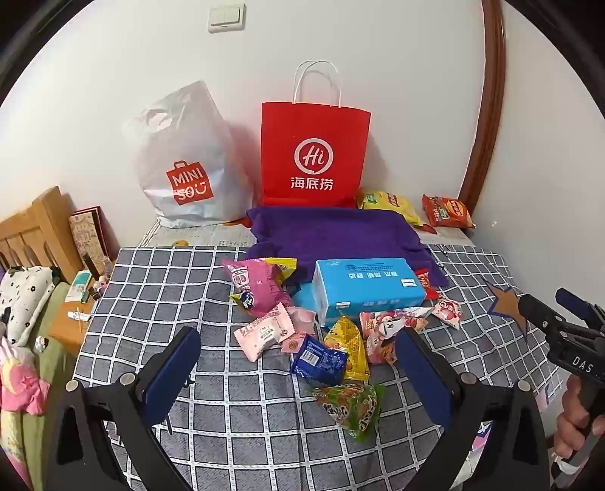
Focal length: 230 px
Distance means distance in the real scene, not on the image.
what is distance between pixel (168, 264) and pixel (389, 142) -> 627 millimetres
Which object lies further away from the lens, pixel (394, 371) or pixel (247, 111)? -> Pixel (247, 111)
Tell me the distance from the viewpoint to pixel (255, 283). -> 293 millimetres
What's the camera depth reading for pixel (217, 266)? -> 393 millimetres
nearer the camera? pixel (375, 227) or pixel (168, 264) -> Pixel (168, 264)
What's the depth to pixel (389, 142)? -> 556 millimetres
